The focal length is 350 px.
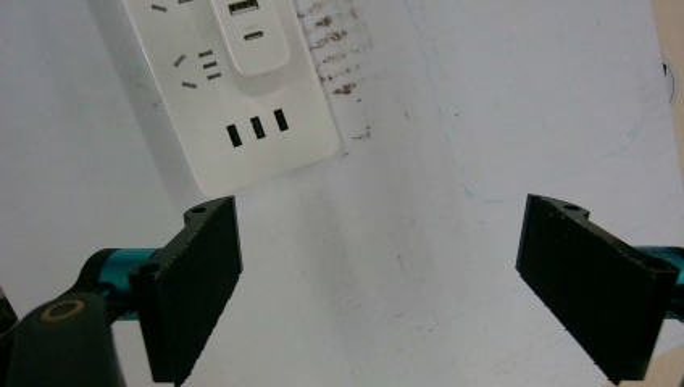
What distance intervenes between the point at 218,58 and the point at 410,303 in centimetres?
20.6

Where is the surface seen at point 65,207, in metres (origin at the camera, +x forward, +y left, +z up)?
(0.209, 0.166, -0.009)

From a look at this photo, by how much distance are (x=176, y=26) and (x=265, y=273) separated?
0.155 metres

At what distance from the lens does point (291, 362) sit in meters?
0.242

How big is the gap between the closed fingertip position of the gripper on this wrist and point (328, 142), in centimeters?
10.3

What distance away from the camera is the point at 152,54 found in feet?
0.610

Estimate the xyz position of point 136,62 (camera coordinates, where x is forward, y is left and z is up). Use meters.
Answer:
(0.209, 0.123, 0.079)

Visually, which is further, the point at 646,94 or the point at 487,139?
the point at 646,94

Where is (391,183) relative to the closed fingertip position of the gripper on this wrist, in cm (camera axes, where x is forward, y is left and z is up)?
(13.5, -2.6, 1.4)

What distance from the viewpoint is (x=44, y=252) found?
0.209m

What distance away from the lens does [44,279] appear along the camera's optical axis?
0.690 feet

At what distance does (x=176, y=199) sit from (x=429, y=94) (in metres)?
0.184

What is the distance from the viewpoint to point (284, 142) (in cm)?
20.3

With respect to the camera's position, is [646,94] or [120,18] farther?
[646,94]

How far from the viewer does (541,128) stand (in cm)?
26.8

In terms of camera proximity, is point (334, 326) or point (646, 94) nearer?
point (334, 326)

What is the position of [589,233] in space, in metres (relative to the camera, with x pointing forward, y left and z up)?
(0.076, -0.054, -0.009)

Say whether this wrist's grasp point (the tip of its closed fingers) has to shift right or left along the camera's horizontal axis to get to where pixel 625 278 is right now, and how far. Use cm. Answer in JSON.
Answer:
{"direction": "right", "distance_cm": 4.6}

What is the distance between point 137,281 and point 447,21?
0.254 meters

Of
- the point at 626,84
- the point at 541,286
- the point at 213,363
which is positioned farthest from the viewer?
the point at 626,84

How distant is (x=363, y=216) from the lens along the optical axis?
0.245 meters

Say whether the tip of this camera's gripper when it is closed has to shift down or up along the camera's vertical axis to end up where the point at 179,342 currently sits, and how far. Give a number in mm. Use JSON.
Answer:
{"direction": "down", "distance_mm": 23}

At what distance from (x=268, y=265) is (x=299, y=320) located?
1.75 inches

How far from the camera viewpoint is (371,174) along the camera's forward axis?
0.800 ft

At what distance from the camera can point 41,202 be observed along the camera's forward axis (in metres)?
0.206

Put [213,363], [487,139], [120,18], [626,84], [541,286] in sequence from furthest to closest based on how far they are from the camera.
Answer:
[626,84]
[487,139]
[213,363]
[120,18]
[541,286]

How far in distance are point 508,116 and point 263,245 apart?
0.661ft
